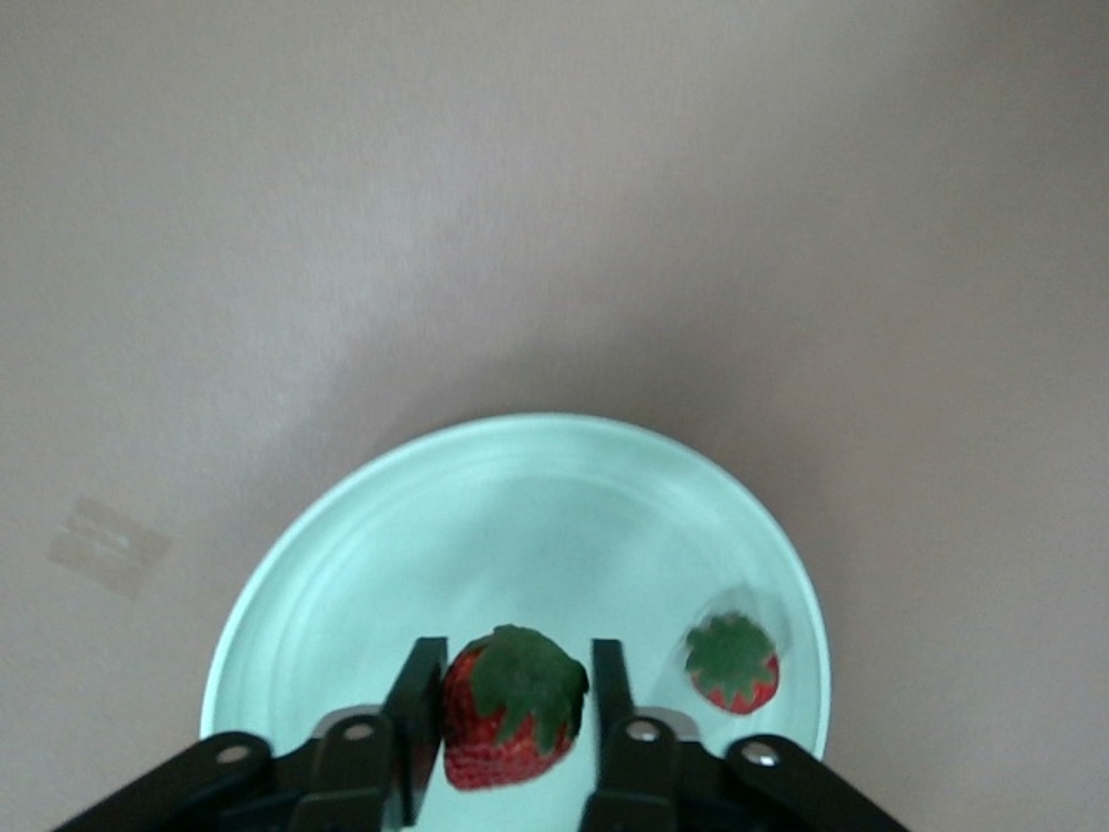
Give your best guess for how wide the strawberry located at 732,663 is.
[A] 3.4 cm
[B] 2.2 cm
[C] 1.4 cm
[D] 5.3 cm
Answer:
A
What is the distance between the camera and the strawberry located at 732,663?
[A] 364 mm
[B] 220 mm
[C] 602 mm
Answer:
B
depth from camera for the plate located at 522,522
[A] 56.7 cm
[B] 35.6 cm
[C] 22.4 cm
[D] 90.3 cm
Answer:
C
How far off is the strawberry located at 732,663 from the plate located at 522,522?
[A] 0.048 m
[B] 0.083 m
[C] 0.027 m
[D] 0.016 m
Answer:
B
